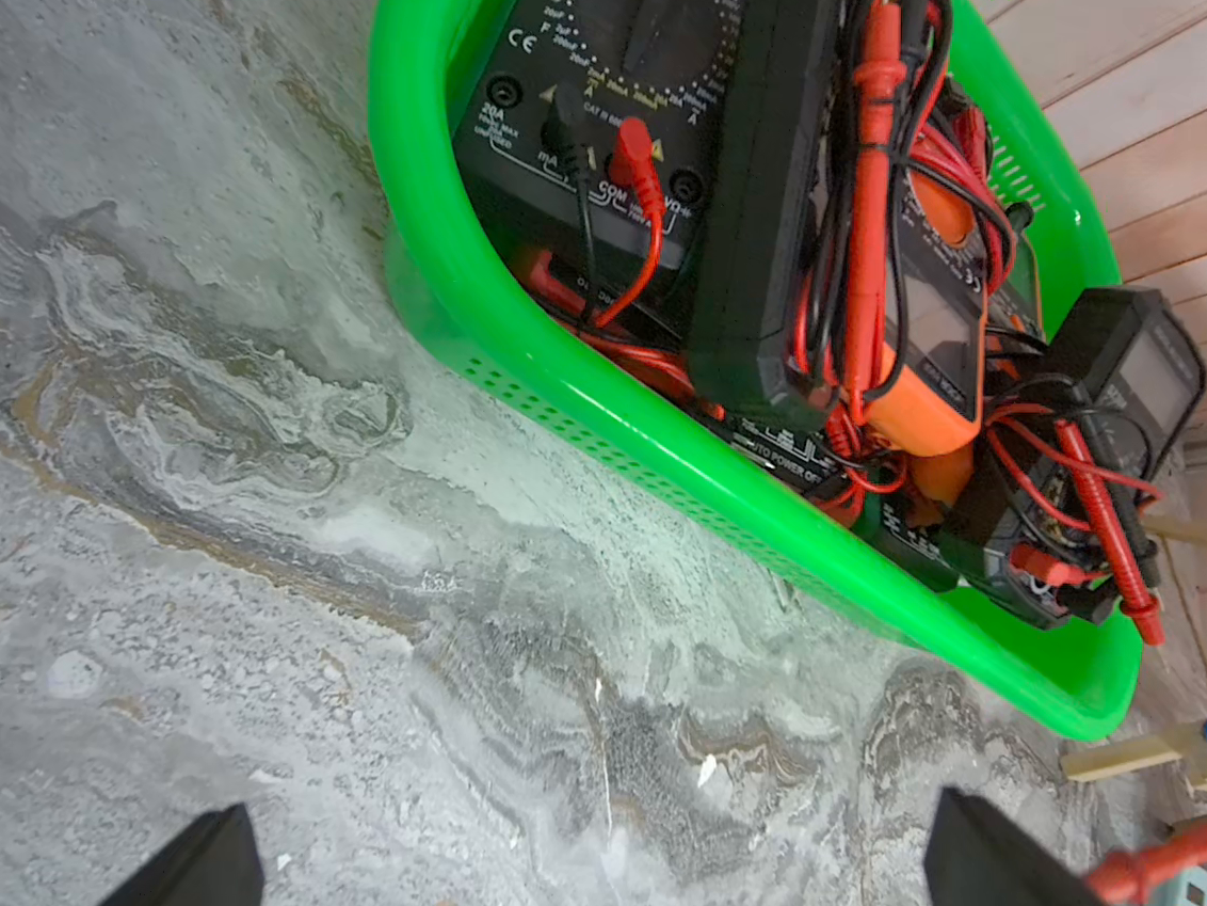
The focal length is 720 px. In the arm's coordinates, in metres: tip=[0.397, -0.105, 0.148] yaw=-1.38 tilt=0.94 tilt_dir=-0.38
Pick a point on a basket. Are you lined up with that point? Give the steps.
Basket: pixel (422, 77)
Where the gripper would land, going straight down: (304, 730)
Offset right in the image ≈ -0.017 m (as if seen from straight overhead; perspective puts the point's pixel right of the landing spot)
Offset up in the image ≈ 0.127 m
Image right, in the arm's axes = (cos(yaw), sin(yaw)) = (cos(-1.38), sin(-1.38)) = (0.190, -0.982)
Image up, in the arm's axes = (-sin(yaw), cos(yaw)) = (0.982, 0.190)
Move = offset right * image right + offset up * image up = -0.017 * (0.190, -0.982) + 0.127 * (0.982, 0.190) = (0.121, 0.041) m
Goal = tip + move = (0.397, -0.105) + (0.121, 0.041) = (0.518, -0.064) m
Length of the move = sqrt(0.121^2 + 0.041^2) = 0.128 m
Lined up (within 0.02 m)? 0.128 >= 0.02, so no
